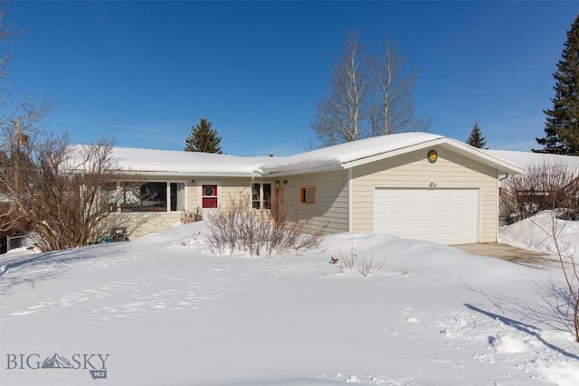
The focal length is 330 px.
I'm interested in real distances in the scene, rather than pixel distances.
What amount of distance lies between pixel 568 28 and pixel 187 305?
4139 cm

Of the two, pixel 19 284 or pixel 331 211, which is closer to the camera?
pixel 19 284

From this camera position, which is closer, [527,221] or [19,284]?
[19,284]

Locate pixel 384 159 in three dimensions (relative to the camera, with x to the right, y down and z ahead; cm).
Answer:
(293, -104, 1018)

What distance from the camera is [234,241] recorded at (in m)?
7.70

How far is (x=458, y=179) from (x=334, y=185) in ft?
14.3

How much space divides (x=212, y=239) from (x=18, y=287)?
391cm

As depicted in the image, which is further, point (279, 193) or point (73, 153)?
point (279, 193)

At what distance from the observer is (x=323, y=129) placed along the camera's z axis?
22.6 m

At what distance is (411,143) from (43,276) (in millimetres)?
9531

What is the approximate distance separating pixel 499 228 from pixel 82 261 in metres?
13.7

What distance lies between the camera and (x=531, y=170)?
1350cm

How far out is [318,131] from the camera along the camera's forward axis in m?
22.8

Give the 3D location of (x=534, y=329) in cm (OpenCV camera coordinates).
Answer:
(232, 130, 312)

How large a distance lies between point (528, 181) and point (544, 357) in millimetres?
12399

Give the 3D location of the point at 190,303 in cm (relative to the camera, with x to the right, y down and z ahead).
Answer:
(-122, 136, 403)

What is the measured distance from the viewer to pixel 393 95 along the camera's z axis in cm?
2141

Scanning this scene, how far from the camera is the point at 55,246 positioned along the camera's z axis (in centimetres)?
999

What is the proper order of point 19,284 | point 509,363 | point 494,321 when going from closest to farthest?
point 509,363 < point 494,321 < point 19,284

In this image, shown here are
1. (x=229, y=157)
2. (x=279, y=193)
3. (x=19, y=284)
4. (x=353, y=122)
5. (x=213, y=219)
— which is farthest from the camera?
(x=353, y=122)

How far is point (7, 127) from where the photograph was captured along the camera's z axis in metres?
6.70

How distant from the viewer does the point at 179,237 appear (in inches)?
380

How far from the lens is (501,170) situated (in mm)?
11680
